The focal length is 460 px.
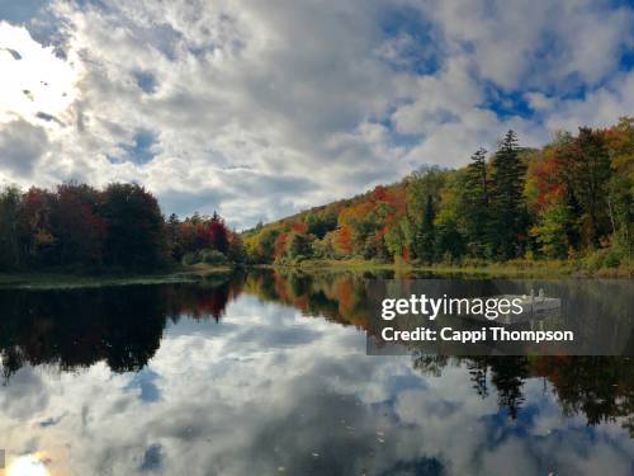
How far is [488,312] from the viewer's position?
26.2 meters

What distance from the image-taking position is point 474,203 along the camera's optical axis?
80672mm

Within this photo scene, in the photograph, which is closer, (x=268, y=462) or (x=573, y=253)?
(x=268, y=462)

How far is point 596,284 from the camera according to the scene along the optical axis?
141 ft

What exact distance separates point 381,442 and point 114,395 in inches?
302

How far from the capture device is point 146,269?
257ft

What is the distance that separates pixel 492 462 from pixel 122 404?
29.4ft

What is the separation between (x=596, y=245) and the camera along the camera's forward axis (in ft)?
202

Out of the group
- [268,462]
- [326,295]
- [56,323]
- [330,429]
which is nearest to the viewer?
[268,462]

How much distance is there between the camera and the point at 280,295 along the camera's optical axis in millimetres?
44136

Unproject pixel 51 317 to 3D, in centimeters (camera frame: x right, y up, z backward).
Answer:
(-1609, -484, -2720)

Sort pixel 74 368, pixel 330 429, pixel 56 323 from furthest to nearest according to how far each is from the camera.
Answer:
pixel 56 323 → pixel 74 368 → pixel 330 429

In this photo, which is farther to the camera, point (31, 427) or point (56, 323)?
point (56, 323)

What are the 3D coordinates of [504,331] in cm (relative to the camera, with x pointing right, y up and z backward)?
(859, -433, -2164)

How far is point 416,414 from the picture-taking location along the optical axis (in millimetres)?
11306

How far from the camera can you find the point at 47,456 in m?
8.71

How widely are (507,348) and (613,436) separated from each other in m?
8.38

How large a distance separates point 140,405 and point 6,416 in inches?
121

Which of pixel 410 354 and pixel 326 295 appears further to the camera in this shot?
pixel 326 295

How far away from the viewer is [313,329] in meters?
24.0

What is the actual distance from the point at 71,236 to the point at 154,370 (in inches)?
2472

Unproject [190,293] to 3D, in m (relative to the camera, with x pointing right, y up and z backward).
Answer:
(-12.01, -5.31, -43.29)

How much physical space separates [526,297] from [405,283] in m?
25.0
